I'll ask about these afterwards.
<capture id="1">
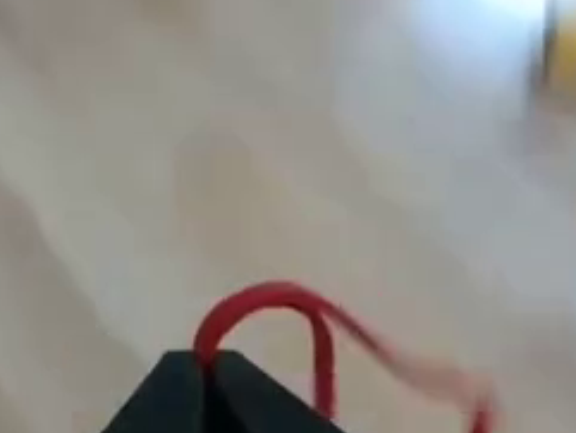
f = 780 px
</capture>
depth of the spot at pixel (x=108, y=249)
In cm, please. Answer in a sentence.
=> Looking through the camera, the spot at pixel (x=108, y=249) is about 29.1 centimeters away.
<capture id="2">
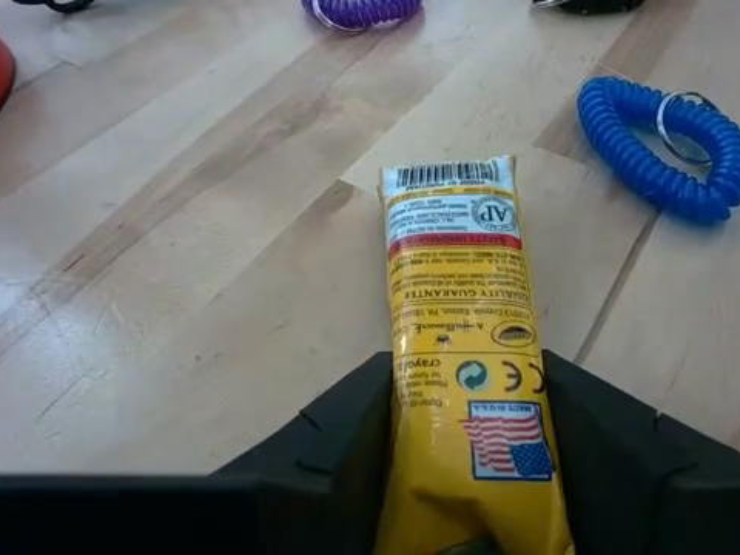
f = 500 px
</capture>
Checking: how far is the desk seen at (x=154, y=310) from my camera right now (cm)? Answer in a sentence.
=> The desk seen at (x=154, y=310) lies at roughly 13.3 centimeters from the camera.
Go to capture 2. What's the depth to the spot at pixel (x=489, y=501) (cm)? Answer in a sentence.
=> The spot at pixel (x=489, y=501) sits 7.7 centimeters from the camera.
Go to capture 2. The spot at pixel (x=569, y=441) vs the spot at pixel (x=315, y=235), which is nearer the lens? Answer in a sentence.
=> Of the spot at pixel (x=315, y=235) and the spot at pixel (x=569, y=441), the one nearer the lens is the spot at pixel (x=569, y=441).
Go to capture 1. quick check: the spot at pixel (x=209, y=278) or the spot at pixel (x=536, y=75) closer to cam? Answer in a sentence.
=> Checking the spot at pixel (x=209, y=278) against the spot at pixel (x=536, y=75), the one with less depth is the spot at pixel (x=209, y=278).
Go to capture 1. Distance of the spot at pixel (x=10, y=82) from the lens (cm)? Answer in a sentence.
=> The camera is separated from the spot at pixel (x=10, y=82) by 33.3 centimeters.
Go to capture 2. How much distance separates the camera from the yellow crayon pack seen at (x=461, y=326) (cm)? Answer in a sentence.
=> From where the picture was taken, the yellow crayon pack seen at (x=461, y=326) is about 9.3 centimeters away.
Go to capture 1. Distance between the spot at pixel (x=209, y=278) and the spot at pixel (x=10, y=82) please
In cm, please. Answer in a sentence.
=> Measured in 3D, the distance from the spot at pixel (x=209, y=278) to the spot at pixel (x=10, y=82) is 13.2 centimeters.
